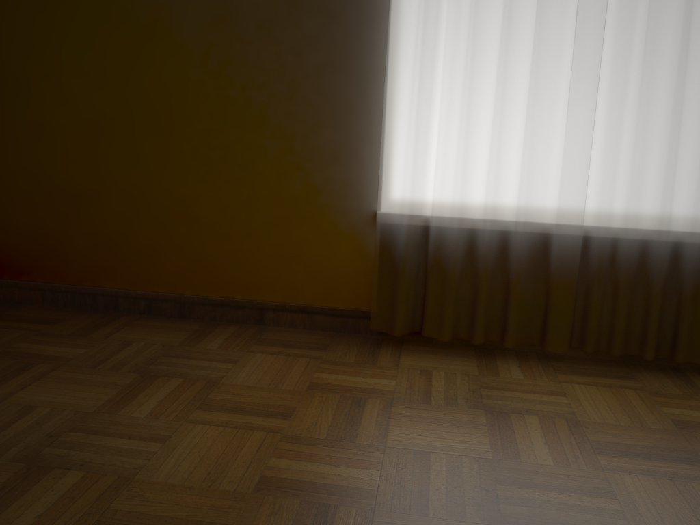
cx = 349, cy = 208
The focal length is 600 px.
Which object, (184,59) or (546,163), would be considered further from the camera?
(184,59)

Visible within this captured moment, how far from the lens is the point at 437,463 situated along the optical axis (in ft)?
4.67

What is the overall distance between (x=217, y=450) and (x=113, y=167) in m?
1.35

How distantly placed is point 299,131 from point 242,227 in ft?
1.43

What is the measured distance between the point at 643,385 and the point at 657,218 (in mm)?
550

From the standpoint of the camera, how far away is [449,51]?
2.06 metres

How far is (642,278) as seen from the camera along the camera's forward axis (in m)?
2.07

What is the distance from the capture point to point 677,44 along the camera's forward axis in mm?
1961

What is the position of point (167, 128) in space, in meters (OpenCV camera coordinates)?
(-0.70, -0.31, 2.33)

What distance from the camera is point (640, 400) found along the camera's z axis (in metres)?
1.83

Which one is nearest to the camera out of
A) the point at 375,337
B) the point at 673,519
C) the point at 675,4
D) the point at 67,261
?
the point at 673,519

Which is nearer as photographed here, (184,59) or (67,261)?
(184,59)

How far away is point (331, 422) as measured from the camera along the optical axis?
1.60m

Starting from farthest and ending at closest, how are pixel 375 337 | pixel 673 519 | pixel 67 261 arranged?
pixel 67 261 → pixel 375 337 → pixel 673 519

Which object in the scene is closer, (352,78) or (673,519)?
(673,519)

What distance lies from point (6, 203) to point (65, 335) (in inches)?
27.0

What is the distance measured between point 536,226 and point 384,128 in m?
0.63

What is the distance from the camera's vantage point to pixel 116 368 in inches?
74.6

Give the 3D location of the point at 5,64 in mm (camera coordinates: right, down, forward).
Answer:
(-1371, -571, 2400)

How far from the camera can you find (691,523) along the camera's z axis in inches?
48.8

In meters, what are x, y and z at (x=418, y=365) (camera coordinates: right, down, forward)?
(0.23, 0.53, 2.03)

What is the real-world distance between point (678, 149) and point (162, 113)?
6.04 ft

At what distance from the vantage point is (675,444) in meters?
1.56
